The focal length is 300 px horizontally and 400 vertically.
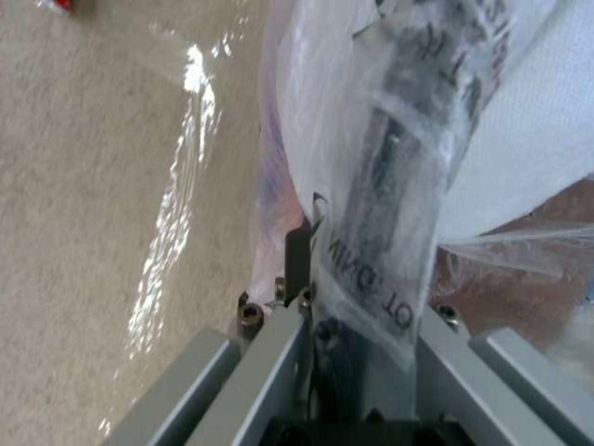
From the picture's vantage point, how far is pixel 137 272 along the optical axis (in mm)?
408

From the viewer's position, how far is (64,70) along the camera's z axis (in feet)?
1.21

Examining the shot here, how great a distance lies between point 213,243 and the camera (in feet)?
1.37

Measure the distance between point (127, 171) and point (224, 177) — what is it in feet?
0.41

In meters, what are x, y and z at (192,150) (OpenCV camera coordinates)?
(-0.139, -0.072, 0.401)

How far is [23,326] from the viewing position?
1.296ft

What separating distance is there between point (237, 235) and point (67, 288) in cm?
23.1

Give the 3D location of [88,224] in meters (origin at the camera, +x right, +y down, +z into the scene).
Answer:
(-0.274, 0.002, 0.393)

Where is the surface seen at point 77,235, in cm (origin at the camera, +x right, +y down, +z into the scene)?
(-28.9, 1.3, 39.3)

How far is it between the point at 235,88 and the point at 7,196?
0.30 metres

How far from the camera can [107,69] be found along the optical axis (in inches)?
14.83

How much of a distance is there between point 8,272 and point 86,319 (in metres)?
0.10

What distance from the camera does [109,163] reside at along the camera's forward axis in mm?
389

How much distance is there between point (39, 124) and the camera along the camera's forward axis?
373mm

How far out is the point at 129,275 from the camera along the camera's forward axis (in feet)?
1.34

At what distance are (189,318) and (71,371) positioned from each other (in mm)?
167

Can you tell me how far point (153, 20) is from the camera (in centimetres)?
37.7

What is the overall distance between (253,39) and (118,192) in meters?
0.23
